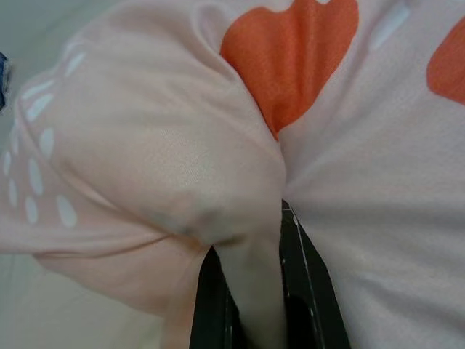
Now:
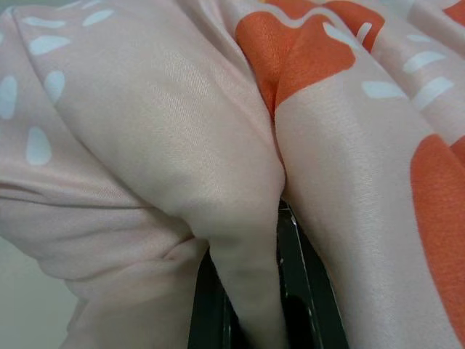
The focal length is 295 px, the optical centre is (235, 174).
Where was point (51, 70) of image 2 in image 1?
moved
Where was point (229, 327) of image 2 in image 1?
on the gripper
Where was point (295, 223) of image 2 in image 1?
on the gripper
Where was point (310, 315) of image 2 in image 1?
on the gripper
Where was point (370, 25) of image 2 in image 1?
out of view
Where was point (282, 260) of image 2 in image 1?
on the gripper
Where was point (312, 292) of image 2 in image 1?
on the gripper
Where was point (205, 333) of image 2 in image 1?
on the gripper
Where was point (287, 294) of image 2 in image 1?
on the gripper
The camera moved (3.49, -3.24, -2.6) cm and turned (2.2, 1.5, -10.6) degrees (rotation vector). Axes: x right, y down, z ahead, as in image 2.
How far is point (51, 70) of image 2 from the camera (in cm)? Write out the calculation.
Same point in image 1: it moved, so can't triangulate
Estimated depth ≈ 8.3 cm
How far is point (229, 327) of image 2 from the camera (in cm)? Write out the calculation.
Same point in image 1: it moves with the camera, so can't triangulate
Estimated depth ≈ 6.1 cm
